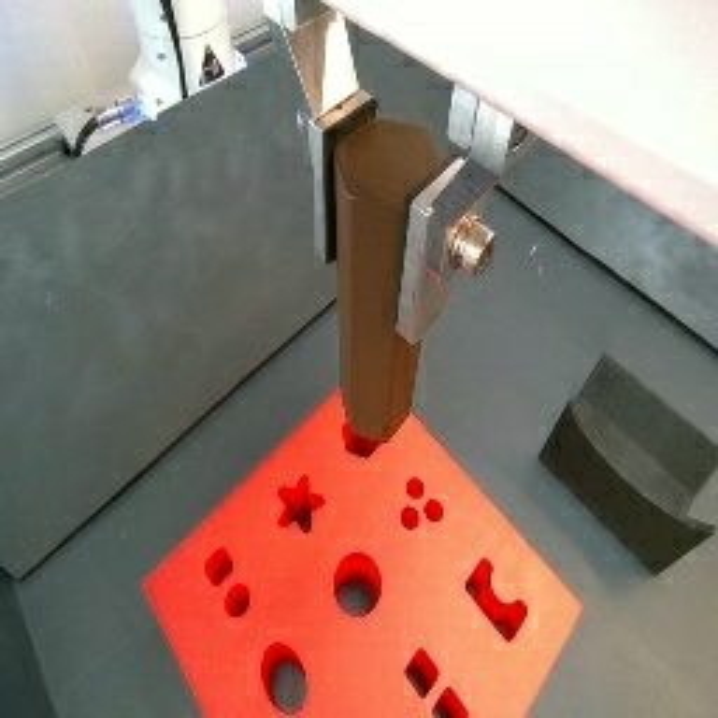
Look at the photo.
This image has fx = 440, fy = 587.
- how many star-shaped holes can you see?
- there is one star-shaped hole.
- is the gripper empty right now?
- no, it's holding something
- Along the viewing direction, how far away is the red block at (x=366, y=528)?
- About 0.34 metres.
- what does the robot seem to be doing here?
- it seems to be putting a brown peg into a matching hole in a red board.
